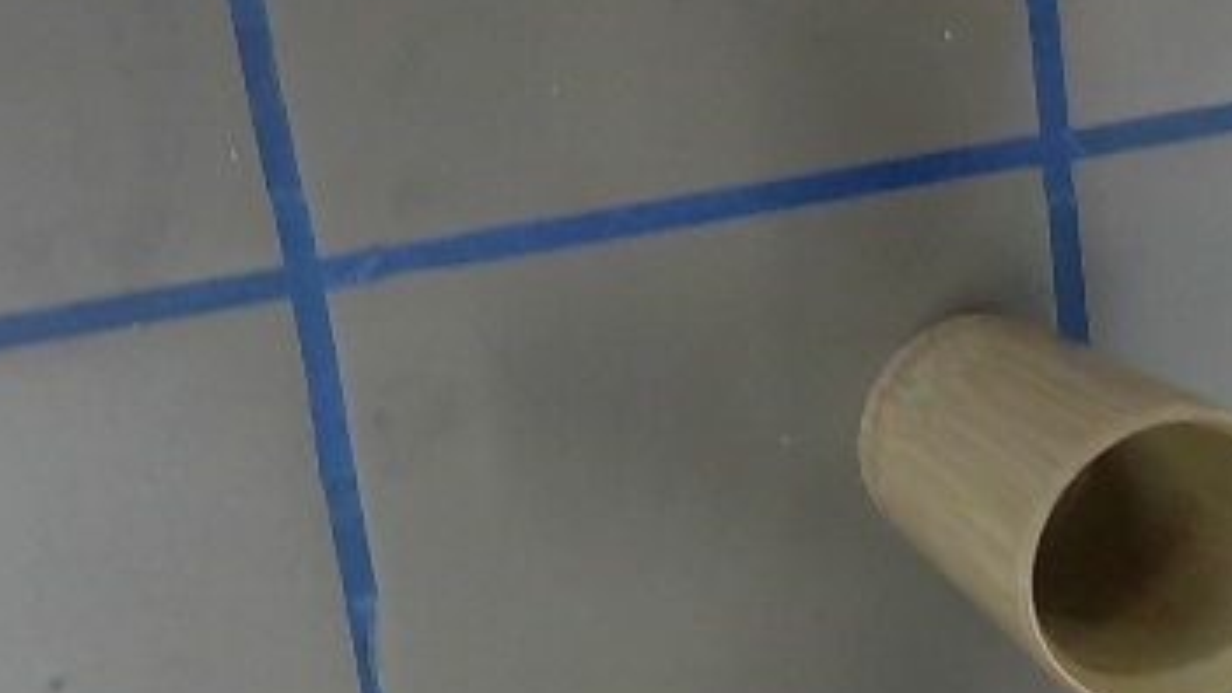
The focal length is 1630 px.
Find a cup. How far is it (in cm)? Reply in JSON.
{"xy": [1121, 519], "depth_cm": 49.2}
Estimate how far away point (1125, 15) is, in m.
0.52
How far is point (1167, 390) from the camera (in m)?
0.42
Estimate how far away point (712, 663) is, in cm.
52.8
